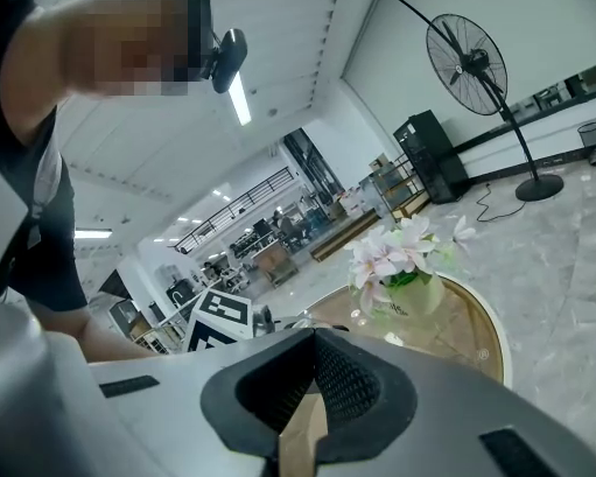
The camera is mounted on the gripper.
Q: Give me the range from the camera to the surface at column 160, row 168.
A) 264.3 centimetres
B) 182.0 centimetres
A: A
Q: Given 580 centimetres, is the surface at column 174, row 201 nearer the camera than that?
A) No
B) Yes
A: B
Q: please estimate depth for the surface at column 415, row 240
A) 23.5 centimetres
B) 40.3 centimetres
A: A
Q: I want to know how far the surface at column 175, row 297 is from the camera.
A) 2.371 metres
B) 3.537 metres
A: B
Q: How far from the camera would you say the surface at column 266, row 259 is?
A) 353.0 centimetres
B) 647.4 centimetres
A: A
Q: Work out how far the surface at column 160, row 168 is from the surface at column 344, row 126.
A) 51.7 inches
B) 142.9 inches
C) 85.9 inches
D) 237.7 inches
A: B
